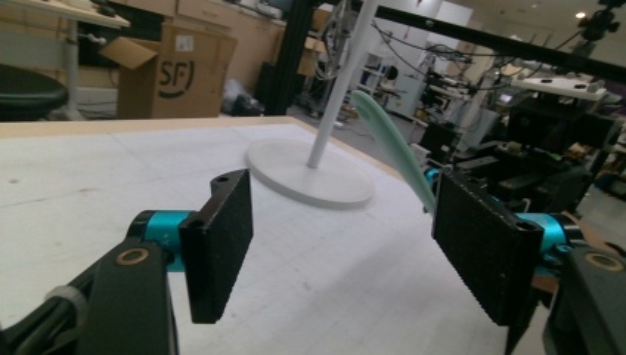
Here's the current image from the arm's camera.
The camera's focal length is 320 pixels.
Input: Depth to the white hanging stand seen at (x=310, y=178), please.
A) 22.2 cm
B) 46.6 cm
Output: B
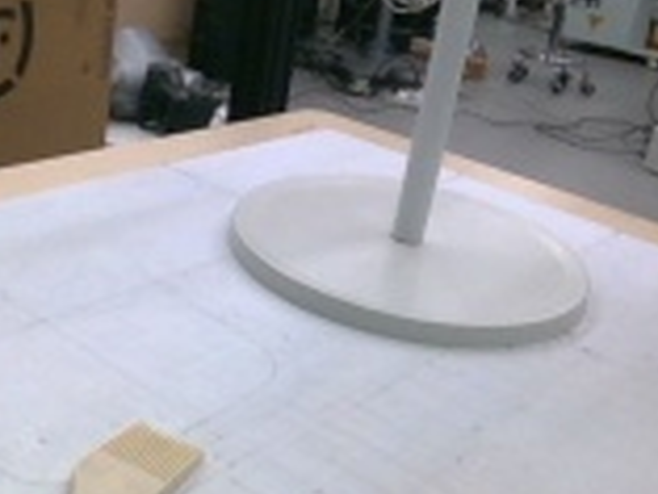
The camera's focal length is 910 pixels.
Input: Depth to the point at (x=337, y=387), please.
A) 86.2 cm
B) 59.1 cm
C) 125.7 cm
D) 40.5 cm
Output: D
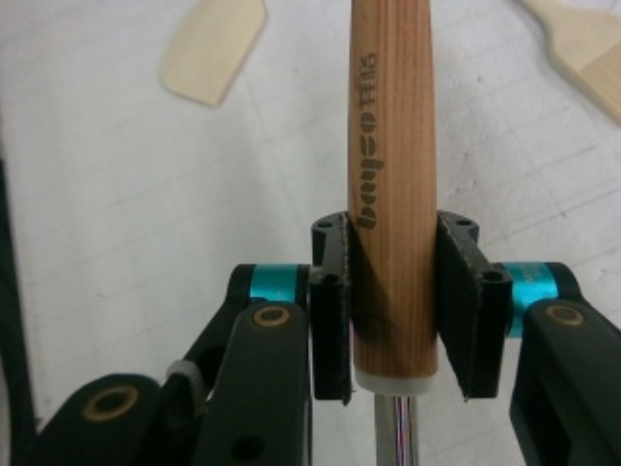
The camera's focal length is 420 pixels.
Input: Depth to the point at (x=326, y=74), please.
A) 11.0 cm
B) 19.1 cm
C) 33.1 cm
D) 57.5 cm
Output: B
